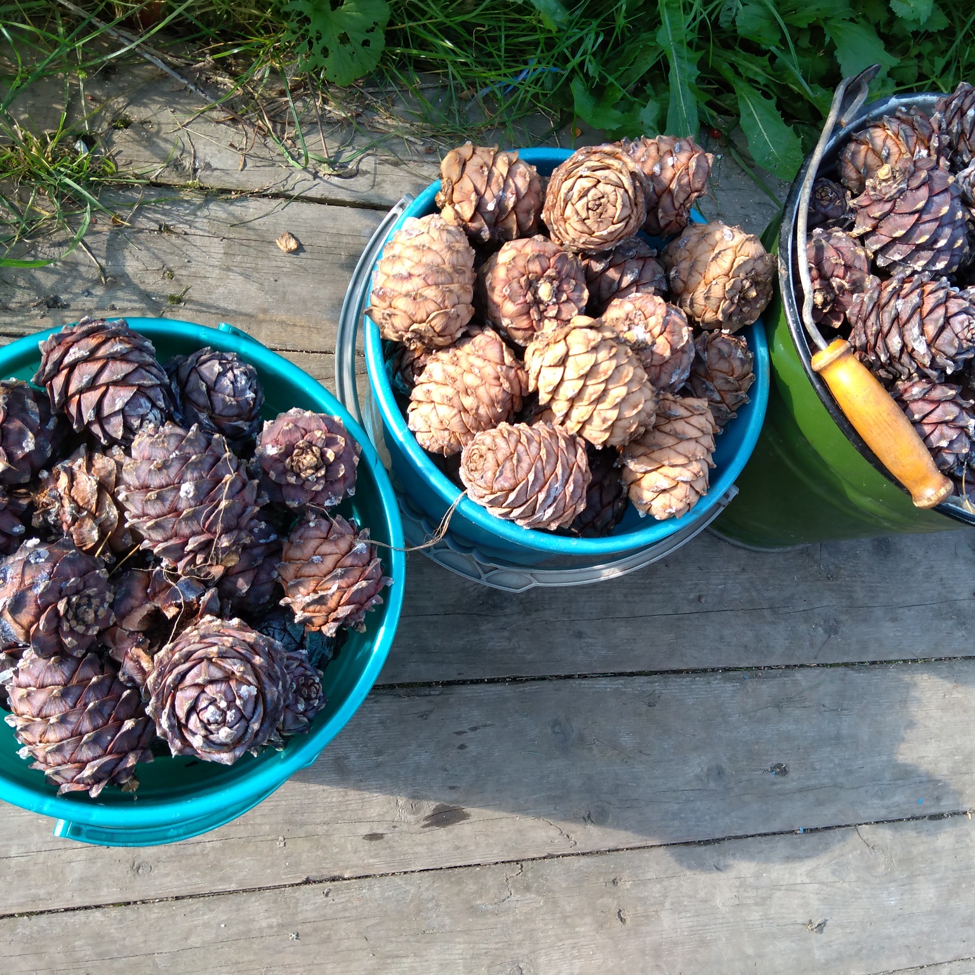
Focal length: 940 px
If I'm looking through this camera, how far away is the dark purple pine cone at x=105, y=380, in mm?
About 496 millimeters.
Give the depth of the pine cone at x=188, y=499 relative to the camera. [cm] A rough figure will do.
Around 47 centimeters.
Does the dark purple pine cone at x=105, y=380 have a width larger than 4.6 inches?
No
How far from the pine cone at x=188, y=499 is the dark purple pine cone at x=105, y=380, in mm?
Around 87 millimeters, point to point.
